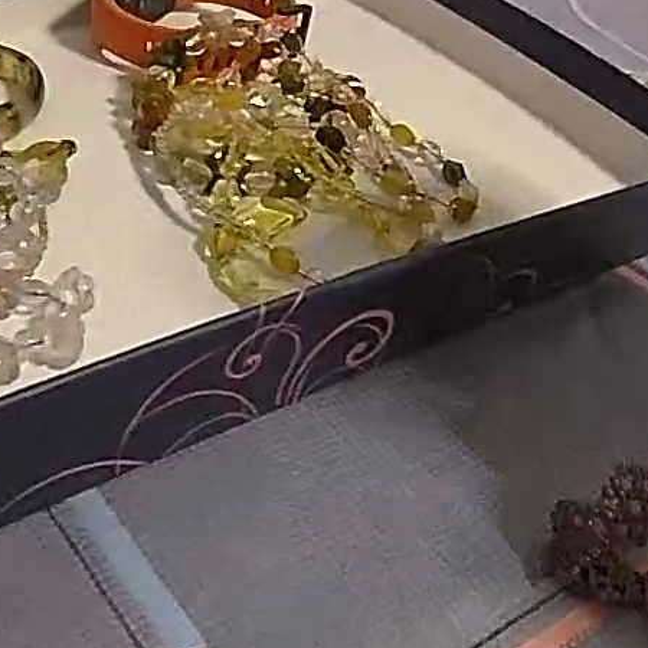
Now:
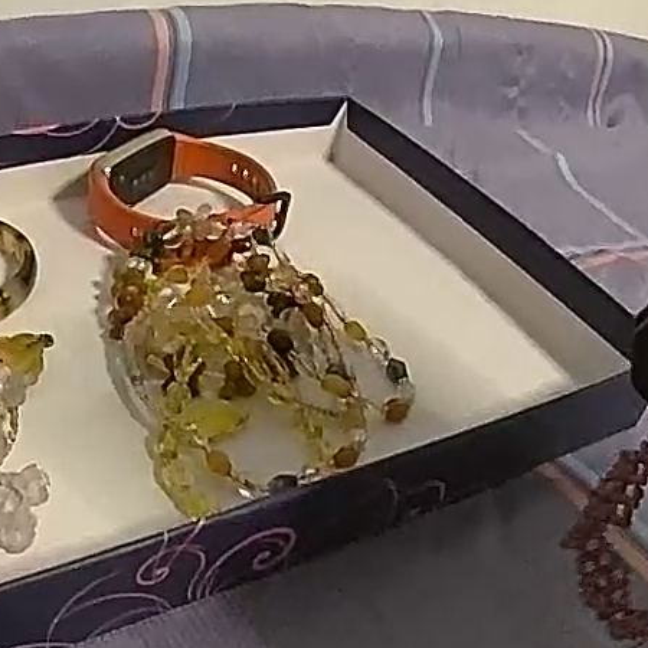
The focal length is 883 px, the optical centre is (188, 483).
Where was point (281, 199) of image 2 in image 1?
[302, 12]
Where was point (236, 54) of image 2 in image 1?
out of view
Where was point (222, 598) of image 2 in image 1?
[314, 401]
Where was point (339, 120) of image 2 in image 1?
out of view
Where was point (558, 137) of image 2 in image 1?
out of view
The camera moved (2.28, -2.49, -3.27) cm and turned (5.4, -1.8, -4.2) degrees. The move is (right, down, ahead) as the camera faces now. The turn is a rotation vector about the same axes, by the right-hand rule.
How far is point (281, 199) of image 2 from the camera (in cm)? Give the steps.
Same point in image 1: (302, 12)
Lens distortion: too large to triangulate
Depth by eye ~ 30.2 cm
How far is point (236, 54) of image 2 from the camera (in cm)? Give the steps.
Same point in image 1: out of view, so can't triangulate
Depth by eye ~ 39.8 cm
